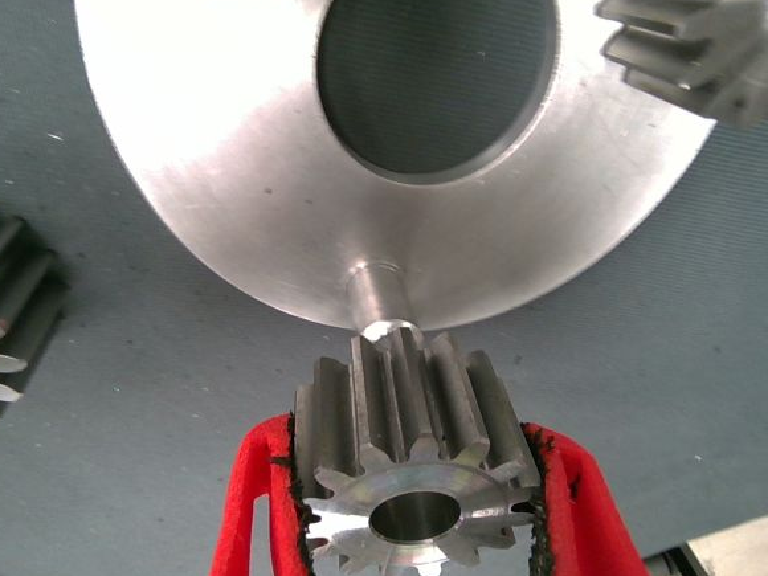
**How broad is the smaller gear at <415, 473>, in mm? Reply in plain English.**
To grasp the smaller gear at <415, 473>, the gripper must open about 37 mm.

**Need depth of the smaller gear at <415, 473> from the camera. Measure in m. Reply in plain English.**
The z-distance from the camera to the smaller gear at <415, 473> is 0.079 m.

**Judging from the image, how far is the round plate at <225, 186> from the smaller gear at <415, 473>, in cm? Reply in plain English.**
distance from the round plate at <225, 186> to the smaller gear at <415, 473> is roughly 7.5 cm

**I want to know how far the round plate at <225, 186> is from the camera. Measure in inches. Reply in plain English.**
The round plate at <225, 186> appears at a camera distance of 4.6 in.

